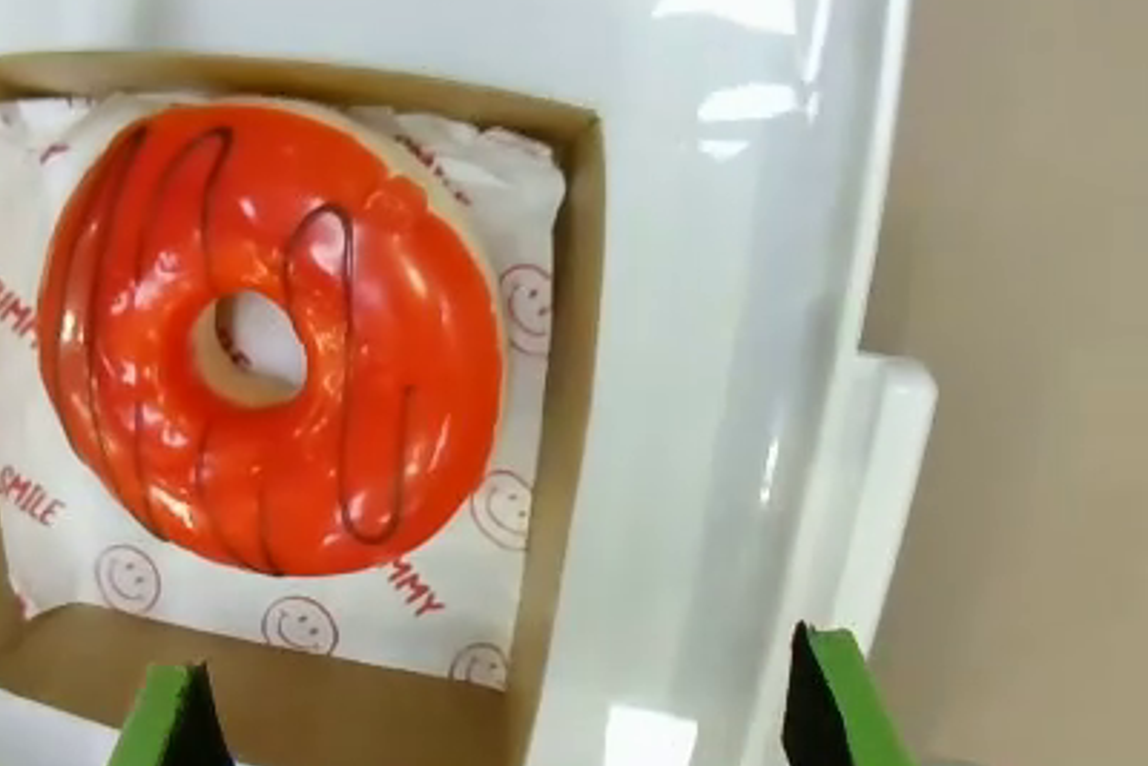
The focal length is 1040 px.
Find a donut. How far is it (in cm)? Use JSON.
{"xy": [208, 202], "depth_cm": 17.3}
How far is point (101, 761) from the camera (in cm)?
26.3
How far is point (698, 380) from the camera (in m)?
0.198
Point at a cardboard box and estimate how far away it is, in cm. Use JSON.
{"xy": [302, 715], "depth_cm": 22.2}
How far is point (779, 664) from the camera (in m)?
0.194
